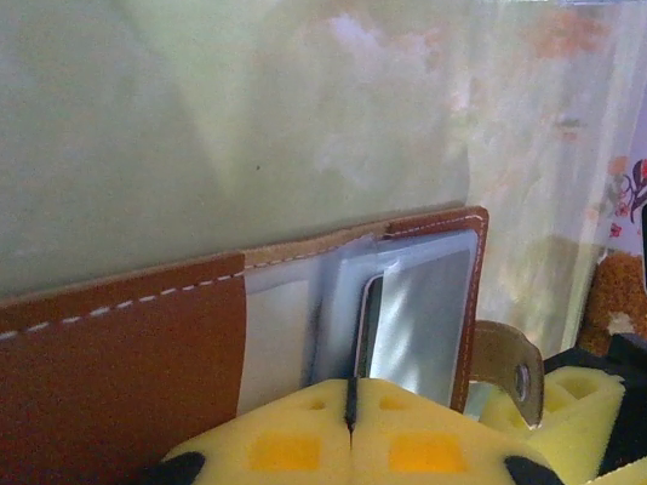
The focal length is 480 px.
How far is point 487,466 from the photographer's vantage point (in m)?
0.061

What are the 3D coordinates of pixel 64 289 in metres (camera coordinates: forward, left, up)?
(0.053, 0.028, -0.005)

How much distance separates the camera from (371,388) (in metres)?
0.084

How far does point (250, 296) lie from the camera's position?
72mm

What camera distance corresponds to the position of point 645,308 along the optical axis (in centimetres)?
47.4

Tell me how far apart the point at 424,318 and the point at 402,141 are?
42 mm

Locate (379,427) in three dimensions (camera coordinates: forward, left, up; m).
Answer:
(0.071, -0.008, -0.027)

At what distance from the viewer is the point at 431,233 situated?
11.7cm

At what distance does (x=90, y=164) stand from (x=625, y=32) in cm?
37.6

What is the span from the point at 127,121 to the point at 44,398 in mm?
31

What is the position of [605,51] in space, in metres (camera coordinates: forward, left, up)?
(0.269, -0.168, 0.113)

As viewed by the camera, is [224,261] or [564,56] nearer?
[224,261]

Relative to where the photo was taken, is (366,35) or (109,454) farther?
(366,35)

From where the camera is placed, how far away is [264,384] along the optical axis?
7.9cm

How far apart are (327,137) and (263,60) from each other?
0.066 feet

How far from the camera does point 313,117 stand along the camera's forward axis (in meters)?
0.079

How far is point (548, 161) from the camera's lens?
0.218 metres

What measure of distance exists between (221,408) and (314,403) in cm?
1.6

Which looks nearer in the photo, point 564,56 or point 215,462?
point 215,462

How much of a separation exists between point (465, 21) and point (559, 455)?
0.133 meters

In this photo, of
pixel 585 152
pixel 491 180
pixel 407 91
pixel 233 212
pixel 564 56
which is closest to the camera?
pixel 233 212

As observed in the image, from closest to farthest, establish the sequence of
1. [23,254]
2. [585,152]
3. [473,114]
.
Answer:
[23,254] → [473,114] → [585,152]

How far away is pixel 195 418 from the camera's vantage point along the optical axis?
0.069 metres
